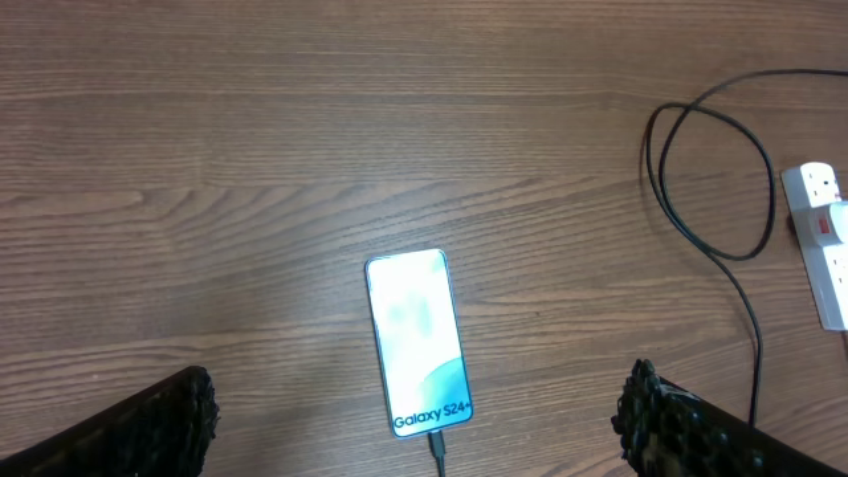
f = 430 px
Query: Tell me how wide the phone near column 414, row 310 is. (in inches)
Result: 2.9 inches or so.
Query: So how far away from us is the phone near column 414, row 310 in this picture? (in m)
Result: Roughly 0.389 meters.
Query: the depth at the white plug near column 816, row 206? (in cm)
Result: It's about 51.3 centimeters away.
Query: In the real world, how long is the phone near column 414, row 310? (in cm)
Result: Around 15.6 centimeters long.
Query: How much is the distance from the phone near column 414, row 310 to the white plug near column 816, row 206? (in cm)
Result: It comes to 50.8 centimeters.
